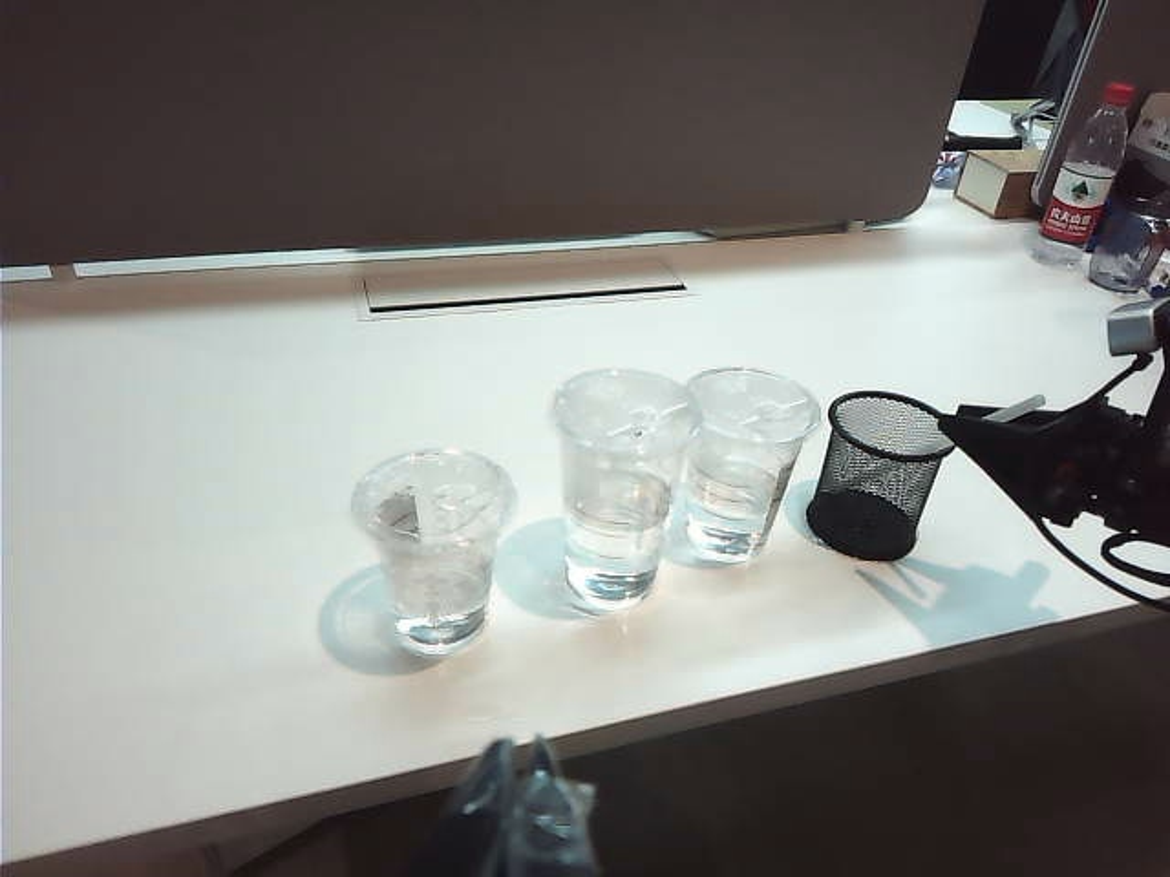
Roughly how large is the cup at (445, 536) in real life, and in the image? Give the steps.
True size ≈ 12.3 cm
Edge pixels: (415, 451), (480, 630)
Size in pixels = sqrt((480 - 415)^2 + (630 - 451)^2) = 190 px
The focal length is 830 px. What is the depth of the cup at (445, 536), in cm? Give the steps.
Distance from the camera = focal length * true size / size in pixels = 830 * 12.3 / 190 = 53.7 cm
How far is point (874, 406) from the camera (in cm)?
63.3
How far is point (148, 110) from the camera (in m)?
0.847
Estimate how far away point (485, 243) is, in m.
1.054
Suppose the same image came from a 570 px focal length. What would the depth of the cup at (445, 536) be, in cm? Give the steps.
Distance from the camera = focal length * true size / size in pixels = 570 * 12.3 / 190 = 36.9 cm
